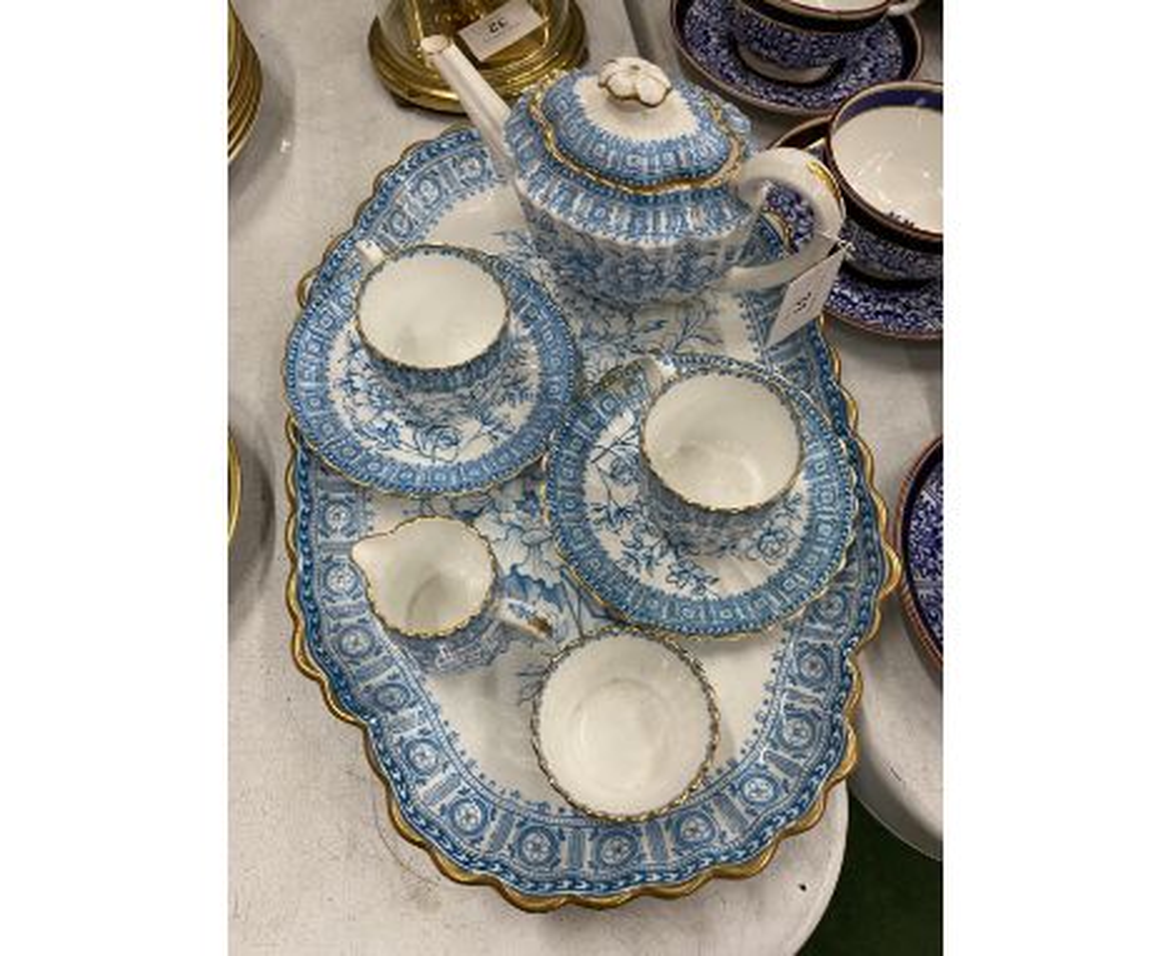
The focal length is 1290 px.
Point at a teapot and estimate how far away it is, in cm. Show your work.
Location: (641, 181)
Opposite edges: (421, 46), (826, 251)
Span in the image = √((826 - 421)² + (251 - 46)²) = 454 px
Actual span ≈ 19.7 cm
Distance = focal length · actual span / span in the image = 1290 · 19.7 / 454 = 56.0 cm
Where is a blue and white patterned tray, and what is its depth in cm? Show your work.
Location: (484, 709)
Opposite edges: (431, 146), (664, 889)
Span in the image = √((664 - 431)² + (889 - 146)²) = 779 px
Actual span ≈ 34.5 cm
Distance = focal length · actual span / span in the image = 1290 · 34.5 / 779 = 57.1 cm
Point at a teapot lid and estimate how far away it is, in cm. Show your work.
Location: (639, 128)
Opposite edges: (529, 106), (746, 151)
Span in the image = √((746 - 529)² + (151 - 106)²) = 222 px
Actual span ≈ 9.5 cm
Distance = focal length · actual span / span in the image = 1290 · 9.5 / 222 = 55.2 cm
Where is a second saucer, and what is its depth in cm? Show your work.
Location: (671, 569)
Opposite edges: (549, 474), (841, 561)
Span in the image = √((841 - 549)² + (561 - 474)²) = 305 px
Actual span ≈ 13.9 cm
Distance = focal length · actual span / span in the image = 1290 · 13.9 / 305 = 58.8 cm
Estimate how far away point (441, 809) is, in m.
0.554
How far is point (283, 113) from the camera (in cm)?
74.7
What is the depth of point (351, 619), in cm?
58.6
